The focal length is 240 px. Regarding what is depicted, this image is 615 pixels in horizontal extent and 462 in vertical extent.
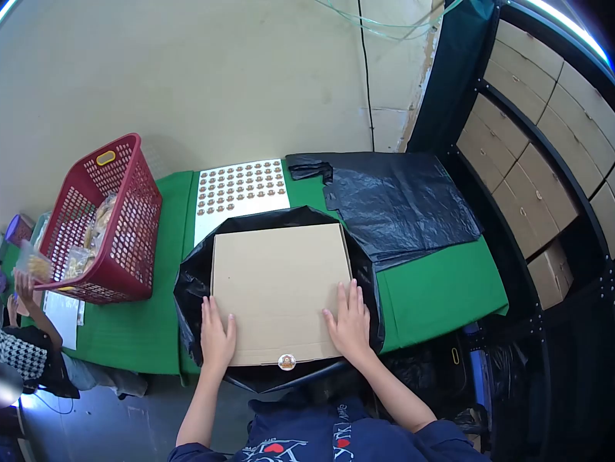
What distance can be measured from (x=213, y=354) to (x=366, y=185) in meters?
0.79

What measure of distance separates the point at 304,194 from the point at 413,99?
0.62m

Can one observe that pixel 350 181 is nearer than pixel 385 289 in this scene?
No

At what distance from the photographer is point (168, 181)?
0.92 metres

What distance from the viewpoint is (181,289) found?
52.0 centimetres

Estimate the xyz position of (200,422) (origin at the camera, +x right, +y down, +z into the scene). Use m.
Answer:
(-0.184, 0.349, 0.288)

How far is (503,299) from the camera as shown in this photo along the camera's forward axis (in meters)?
0.64

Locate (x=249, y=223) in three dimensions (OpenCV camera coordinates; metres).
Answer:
(-0.155, -0.021, 0.615)

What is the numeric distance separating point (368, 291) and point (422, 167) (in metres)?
0.81

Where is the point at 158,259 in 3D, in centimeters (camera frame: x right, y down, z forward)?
(-52.2, 9.8, 70.9)

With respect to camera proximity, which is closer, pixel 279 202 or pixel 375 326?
pixel 375 326

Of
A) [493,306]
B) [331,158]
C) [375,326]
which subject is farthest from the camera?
[331,158]

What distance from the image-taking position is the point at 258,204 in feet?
2.80

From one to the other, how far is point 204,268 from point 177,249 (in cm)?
28.6

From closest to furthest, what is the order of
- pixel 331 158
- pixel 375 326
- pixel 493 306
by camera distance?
pixel 375 326
pixel 493 306
pixel 331 158

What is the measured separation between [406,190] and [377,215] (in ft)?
0.70

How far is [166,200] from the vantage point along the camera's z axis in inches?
34.02

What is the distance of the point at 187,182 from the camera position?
91.2 cm

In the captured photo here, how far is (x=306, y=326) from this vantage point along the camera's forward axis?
446 mm

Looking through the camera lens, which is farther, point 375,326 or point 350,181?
point 350,181

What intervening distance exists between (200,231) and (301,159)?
1.669ft

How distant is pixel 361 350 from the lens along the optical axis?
385 mm

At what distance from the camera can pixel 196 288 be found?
1.726ft
